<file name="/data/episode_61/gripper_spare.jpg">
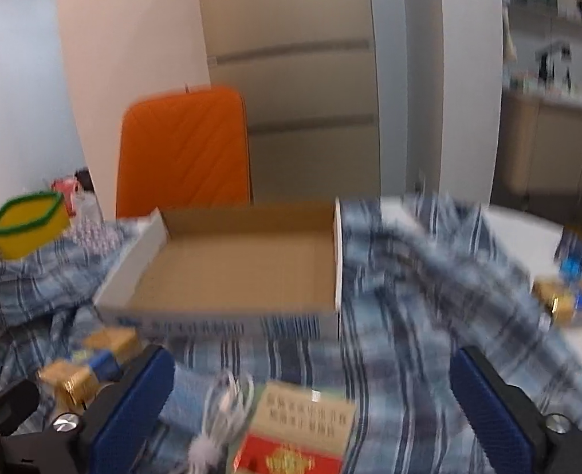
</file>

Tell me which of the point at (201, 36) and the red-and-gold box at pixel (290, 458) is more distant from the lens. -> the point at (201, 36)
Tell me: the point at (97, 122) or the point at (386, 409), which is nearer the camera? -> the point at (386, 409)
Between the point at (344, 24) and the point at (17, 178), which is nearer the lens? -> the point at (344, 24)
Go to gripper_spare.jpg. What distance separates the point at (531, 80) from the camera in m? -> 0.988 m
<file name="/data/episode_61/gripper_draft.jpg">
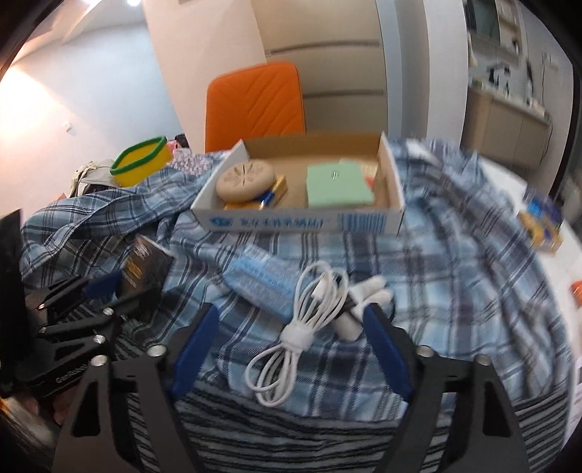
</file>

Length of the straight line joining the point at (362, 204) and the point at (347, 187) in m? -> 0.029 m
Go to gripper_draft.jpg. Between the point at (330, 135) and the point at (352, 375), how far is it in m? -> 0.325 m
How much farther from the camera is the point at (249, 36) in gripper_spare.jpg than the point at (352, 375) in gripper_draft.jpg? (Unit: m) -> 0.796 m
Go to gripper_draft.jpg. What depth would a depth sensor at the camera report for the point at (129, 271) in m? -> 0.150 m
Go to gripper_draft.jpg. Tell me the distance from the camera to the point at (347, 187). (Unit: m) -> 0.236 m
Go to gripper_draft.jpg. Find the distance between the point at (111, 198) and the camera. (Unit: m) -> 0.259 m
